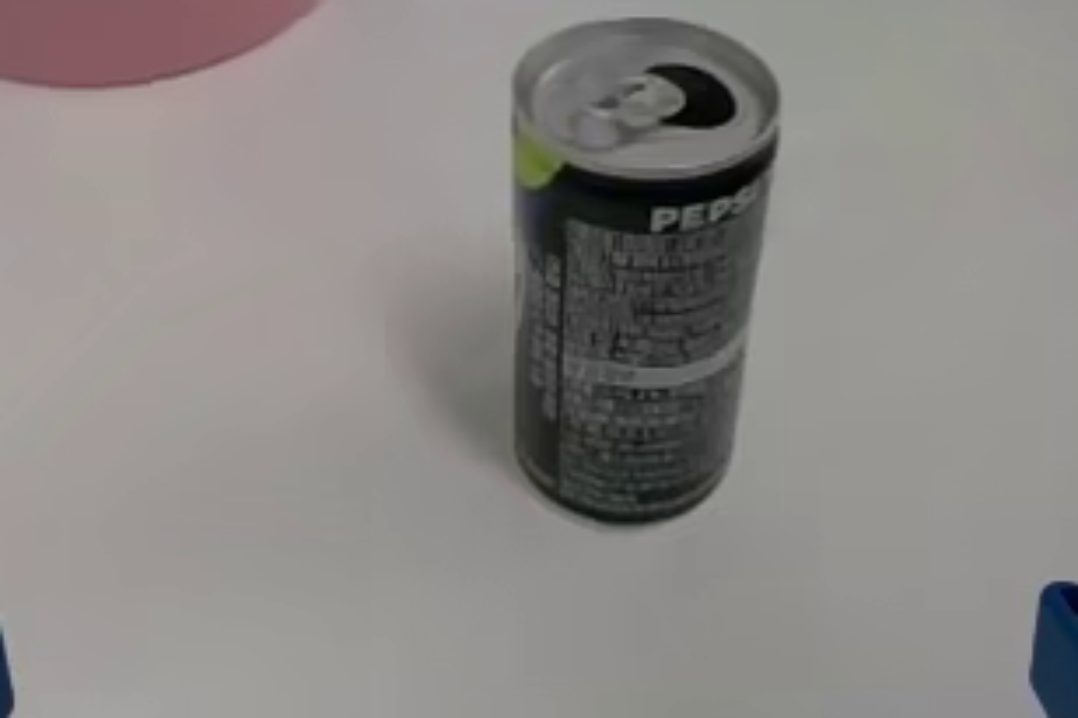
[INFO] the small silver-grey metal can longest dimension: 0.113 m
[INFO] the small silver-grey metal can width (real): 0.049 m
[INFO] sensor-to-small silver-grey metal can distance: 0.264 m
